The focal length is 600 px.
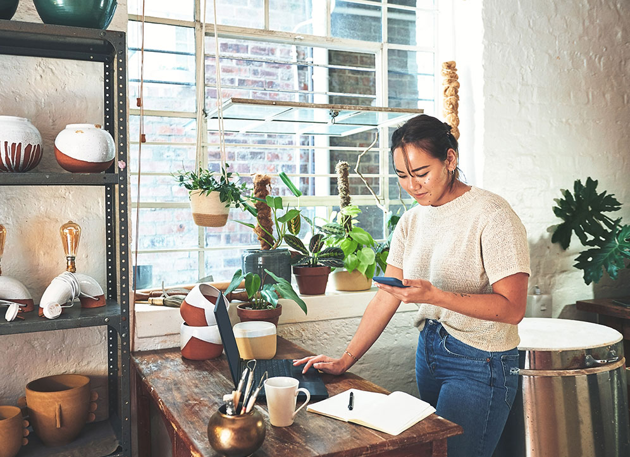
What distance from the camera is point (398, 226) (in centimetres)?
232

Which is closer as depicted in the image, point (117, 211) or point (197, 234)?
point (117, 211)

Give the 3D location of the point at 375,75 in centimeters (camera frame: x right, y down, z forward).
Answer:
(34, -86, 338)

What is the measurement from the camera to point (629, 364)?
3.32m

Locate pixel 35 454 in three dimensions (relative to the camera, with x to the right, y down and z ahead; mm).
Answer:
(-946, 764, 2027)

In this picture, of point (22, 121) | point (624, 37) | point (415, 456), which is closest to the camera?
point (415, 456)

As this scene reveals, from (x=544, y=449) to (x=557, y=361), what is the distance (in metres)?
0.35

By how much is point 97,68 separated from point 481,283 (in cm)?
171

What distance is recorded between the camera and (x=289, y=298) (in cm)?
246

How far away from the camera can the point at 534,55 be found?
3.38 metres

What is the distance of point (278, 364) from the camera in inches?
84.2

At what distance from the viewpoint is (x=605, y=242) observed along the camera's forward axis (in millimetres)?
3350

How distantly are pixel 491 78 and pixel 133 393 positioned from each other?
2.41 metres

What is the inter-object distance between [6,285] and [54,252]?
0.31 metres

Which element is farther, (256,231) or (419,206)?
(256,231)

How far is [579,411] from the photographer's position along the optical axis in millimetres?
2352

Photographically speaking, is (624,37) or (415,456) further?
(624,37)

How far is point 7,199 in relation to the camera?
2295 mm

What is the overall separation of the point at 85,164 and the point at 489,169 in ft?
6.99

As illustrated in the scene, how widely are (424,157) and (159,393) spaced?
1.16m

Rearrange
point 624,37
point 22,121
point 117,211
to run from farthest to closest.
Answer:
point 624,37
point 117,211
point 22,121

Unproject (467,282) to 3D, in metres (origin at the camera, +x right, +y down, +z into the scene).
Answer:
(0.52, 0.18, 2.03)

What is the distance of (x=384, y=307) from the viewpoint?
2.25 m
